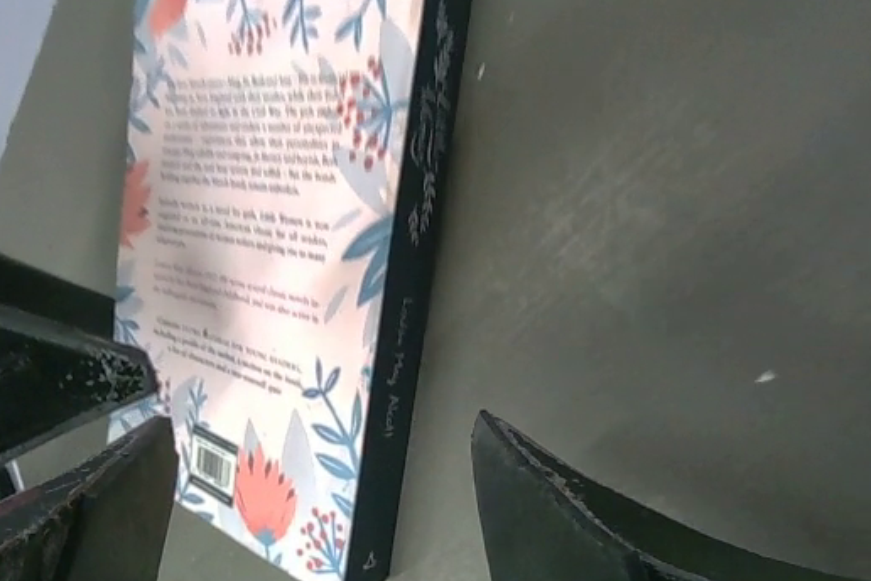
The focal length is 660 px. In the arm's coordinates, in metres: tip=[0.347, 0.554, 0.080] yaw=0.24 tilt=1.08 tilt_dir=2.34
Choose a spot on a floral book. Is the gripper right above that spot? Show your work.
Floral book: pixel (299, 49)
Where the gripper would land: (463, 408)
Error right in the image ~ -0.040 m
Error up in the image ~ 0.107 m
Image right, in the arm's axes = (cos(yaw), sin(yaw)) = (cos(0.24), sin(0.24)) = (0.971, 0.238)
Image up, in the arm's axes = (-sin(yaw), cos(yaw)) = (-0.238, 0.971)
Move = error right * image right + error up * image up = -0.040 * (0.971, 0.238) + 0.107 * (-0.238, 0.971) = (-0.064, 0.094) m
New position = tip + move = (0.347, 0.554) + (-0.064, 0.094) = (0.283, 0.648) m
Length of the move = sqrt((-0.064)**2 + 0.094**2) = 0.114 m
Lined up (within 0.02 m)? 0.114 >= 0.02, so no
